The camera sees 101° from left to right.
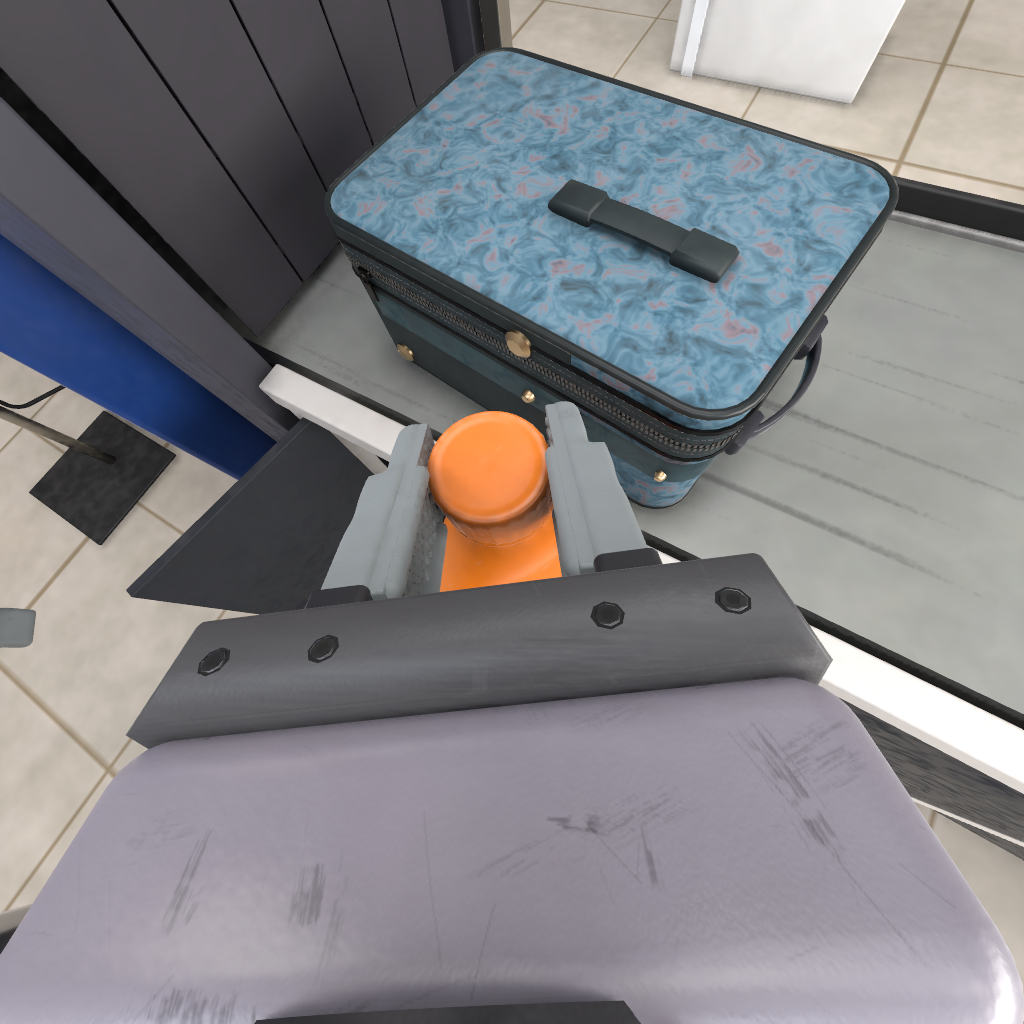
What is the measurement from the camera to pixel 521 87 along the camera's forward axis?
0.413 metres

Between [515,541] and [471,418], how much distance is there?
42mm

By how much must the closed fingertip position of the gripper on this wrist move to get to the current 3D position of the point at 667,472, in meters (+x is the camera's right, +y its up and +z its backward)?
(0.142, 0.012, -0.217)

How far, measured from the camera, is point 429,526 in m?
0.127

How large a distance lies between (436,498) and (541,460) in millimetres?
33

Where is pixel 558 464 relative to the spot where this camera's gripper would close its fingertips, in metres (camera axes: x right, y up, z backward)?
(0.019, -0.010, 0.039)

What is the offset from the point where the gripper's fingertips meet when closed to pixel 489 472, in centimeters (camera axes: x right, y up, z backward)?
(0.0, -1.1, 2.6)

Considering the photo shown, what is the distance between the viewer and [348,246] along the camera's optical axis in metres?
0.401

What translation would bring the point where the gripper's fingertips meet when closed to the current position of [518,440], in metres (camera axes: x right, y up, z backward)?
(0.009, -0.001, 0.023)

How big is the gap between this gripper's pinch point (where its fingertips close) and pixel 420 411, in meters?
0.411

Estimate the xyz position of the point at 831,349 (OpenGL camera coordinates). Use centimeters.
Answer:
(37.7, 19.2, -49.9)

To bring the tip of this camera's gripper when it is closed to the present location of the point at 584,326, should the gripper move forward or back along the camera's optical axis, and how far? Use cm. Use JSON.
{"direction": "forward", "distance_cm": 16.3}

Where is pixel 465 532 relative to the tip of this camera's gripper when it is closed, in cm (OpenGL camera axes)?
(-0.8, -2.9, 1.7)

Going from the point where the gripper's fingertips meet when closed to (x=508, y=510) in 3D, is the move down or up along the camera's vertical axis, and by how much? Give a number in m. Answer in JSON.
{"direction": "down", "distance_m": 0.022}

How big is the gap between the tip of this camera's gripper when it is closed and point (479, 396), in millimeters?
368

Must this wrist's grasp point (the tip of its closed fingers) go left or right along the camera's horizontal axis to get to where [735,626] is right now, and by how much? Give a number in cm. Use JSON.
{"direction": "right", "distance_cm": 3.7}

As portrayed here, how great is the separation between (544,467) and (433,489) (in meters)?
0.034

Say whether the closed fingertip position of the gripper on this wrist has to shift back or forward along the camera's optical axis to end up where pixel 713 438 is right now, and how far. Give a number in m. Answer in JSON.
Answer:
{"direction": "forward", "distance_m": 0.154}

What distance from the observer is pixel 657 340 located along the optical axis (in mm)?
303

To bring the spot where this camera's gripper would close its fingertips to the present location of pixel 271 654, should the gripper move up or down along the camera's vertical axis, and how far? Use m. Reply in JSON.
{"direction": "down", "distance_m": 0.045}
